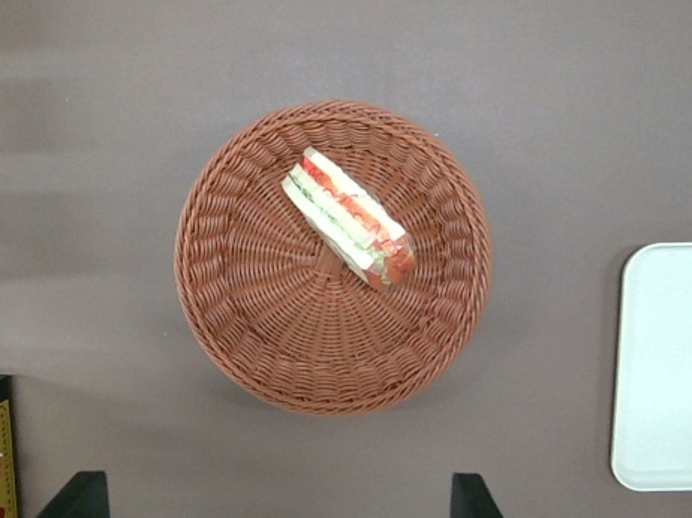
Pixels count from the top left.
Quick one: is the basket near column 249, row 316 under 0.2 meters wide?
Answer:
no
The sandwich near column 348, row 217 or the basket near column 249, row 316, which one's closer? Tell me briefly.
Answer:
It's the sandwich.
